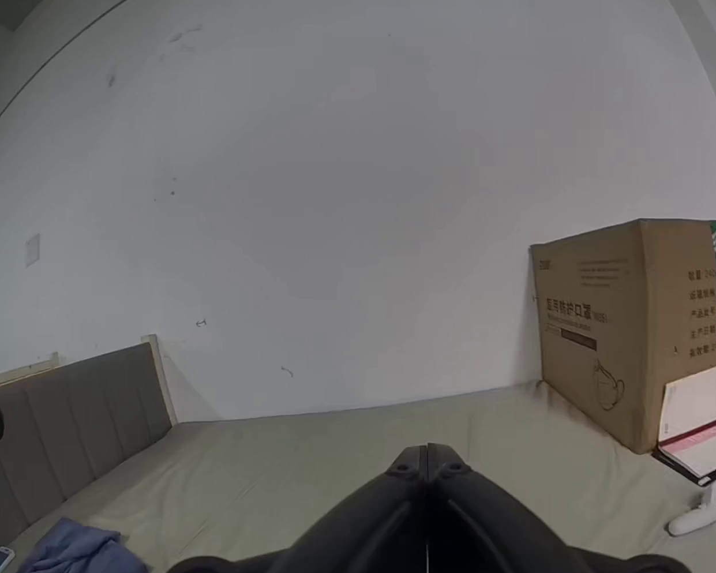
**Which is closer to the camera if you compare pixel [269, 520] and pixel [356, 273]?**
pixel [269, 520]

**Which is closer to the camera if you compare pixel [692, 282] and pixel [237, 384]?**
pixel [692, 282]

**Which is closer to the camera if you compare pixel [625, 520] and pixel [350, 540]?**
pixel [350, 540]

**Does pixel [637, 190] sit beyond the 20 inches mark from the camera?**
yes

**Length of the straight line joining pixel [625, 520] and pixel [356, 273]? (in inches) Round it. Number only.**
40

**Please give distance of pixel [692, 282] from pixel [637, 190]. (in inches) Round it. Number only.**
31

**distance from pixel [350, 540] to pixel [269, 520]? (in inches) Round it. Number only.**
25

